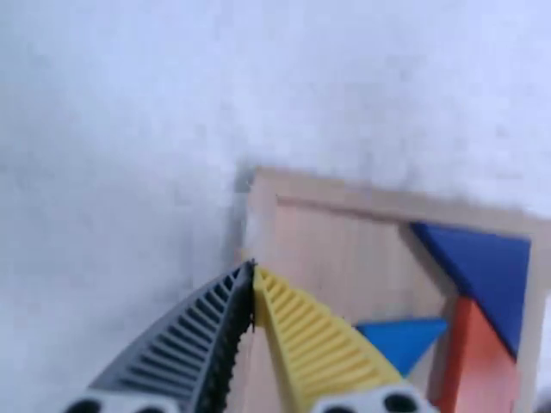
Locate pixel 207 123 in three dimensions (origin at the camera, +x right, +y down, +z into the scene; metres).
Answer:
(-0.019, -0.025, 0.127)

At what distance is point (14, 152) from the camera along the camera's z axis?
11.9 cm

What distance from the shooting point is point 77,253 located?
0.12 meters

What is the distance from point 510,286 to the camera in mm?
131

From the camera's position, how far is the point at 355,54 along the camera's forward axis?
0.13m

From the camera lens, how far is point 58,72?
0.395 feet

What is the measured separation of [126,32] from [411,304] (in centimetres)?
12.8

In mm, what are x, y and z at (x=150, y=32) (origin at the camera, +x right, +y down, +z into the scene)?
(-37, -53, 124)

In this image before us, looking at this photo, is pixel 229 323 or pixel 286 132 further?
pixel 286 132

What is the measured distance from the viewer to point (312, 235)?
0.13m

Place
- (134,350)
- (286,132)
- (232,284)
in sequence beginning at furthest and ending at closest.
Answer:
1. (286,132)
2. (232,284)
3. (134,350)

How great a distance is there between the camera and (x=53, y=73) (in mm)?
120

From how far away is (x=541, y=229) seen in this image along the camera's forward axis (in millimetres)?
135

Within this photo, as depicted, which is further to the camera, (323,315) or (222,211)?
(222,211)

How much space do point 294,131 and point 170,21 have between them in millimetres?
52

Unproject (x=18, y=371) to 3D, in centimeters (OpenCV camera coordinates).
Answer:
(-7.7, 5.2, 12.1)

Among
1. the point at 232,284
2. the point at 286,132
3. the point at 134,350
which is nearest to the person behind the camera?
the point at 134,350

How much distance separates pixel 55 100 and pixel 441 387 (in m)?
0.16

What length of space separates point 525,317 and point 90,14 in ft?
0.56

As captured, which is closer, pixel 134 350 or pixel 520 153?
pixel 134 350

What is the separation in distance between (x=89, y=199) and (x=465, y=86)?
132 mm

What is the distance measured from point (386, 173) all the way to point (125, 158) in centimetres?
8.7

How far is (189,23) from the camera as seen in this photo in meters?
0.13
